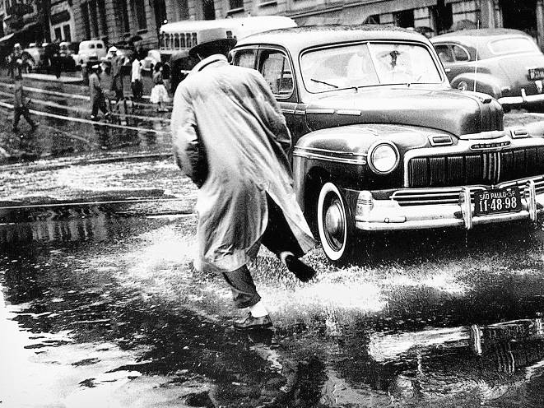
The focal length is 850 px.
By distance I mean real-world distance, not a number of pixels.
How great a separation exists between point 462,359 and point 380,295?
142 cm

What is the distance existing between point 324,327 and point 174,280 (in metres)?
1.91

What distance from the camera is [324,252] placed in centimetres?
713

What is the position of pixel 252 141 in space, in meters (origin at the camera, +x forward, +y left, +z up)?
(5.33, 0.12, 0.39)

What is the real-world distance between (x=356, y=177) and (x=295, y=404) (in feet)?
8.96

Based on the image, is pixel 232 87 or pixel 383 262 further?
pixel 383 262

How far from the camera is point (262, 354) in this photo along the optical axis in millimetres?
4761

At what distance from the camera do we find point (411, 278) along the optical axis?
625 cm

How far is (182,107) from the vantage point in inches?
208

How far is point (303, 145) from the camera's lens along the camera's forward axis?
7130mm

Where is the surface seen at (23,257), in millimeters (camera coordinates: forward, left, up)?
(8035, 2351, -510)

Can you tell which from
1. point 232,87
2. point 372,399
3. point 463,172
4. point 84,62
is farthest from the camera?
point 84,62

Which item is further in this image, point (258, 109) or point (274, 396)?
point (258, 109)

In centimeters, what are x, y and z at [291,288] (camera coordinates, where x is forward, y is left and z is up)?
(628, -15, -62)

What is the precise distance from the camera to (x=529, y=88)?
17088mm

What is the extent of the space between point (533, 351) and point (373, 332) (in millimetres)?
948

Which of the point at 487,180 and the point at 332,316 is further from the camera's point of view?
the point at 487,180

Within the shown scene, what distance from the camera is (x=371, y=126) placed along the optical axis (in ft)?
22.3

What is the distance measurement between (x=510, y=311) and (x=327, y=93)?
300cm

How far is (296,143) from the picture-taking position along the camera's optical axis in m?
7.42

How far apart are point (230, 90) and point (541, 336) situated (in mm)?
2346

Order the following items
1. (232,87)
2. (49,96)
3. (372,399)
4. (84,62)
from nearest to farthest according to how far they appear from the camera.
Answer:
(372,399) < (232,87) < (49,96) < (84,62)

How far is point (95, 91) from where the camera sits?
968 inches
